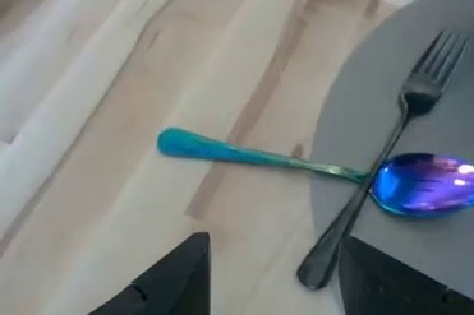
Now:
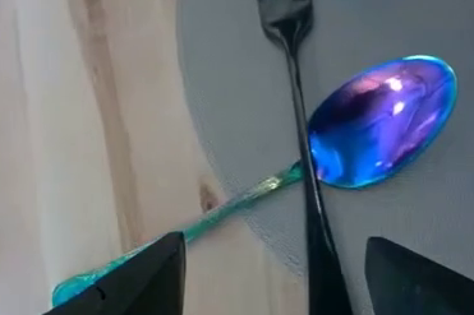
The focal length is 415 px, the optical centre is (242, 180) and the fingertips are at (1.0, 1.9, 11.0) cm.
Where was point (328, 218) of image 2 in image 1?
[357, 215]
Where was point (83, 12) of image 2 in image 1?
out of view
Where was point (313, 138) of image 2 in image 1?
[385, 168]
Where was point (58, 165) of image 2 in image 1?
[224, 64]
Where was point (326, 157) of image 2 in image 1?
[386, 181]
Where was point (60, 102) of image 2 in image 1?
[252, 34]
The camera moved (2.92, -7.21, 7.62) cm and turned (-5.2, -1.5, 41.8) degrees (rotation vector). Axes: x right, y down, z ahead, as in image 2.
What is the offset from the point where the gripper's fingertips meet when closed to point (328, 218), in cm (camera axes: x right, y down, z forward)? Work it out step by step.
In image 1: (357, 215)
Lens distortion: small
Without the rotation = (357, 215) rotated by (5.2, 1.5, -41.8) degrees = (349, 90)
Parallax in y = 90 - 218 = -128 px
Pixels from centre = 90 - 180 = -90 px
Depth = (focal length * move down - pixels from centre * move ahead) / parallax = (415 * (-7.21) - (-90) * 7.62) / (-128) = (-2992.15 - (-685.8)) / (-128) = -2306.35 / (-128) = 18.0 cm
Right of the camera = (x - centre x) * depth / focal length = (328 - 242) * 18.0 / 415 = 3.7 cm
Down from the camera = (y - centre y) * depth / focal length = (218 - 180) * 18.0 / 415 = 1.6 cm
From the fingertips = (right, down, depth) - fingertips = (3.7, 1.6, 18.0) - (1.0, 1.9, 11.0) = (2.7, -0.3, 7.0) cm
Between the fingers? no
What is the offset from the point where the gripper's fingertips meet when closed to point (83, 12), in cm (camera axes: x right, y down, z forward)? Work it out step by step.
In image 1: out of view, so can't triangulate
Depth ~ 23.2 cm
Right of the camera ~ -9.0 cm
Down from the camera ~ -9.5 cm
From the fingertips = (right, down, depth) - fingertips = (-9.0, -9.5, 23.2) - (1.0, 1.9, 11.0) = (-10.0, -11.4, 12.2) cm
Between the fingers? no
